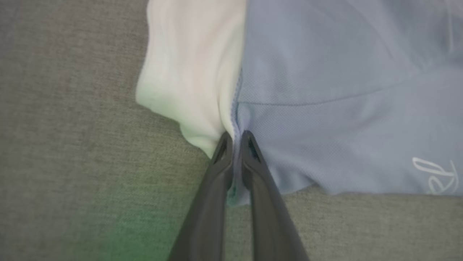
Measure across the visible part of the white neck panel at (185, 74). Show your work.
Actual size ≈ 5.2 cm
Opposite edges: (141, 70), (237, 79)
Size in pixels = √((237 − 141)² + (79 − 70)²) = 96 px
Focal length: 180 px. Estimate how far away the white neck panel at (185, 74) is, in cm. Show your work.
Depth = focal length × actual size ÷ size in pixels = 180 × 5.2 ÷ 96 = 9.8 cm
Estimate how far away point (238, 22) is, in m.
0.105
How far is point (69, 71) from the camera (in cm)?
8.8
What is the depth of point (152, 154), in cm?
8.8
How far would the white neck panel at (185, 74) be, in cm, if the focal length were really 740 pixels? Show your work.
Depth = focal length × actual size ÷ size in pixels = 740 × 5.2 ÷ 96 = 40.1 cm
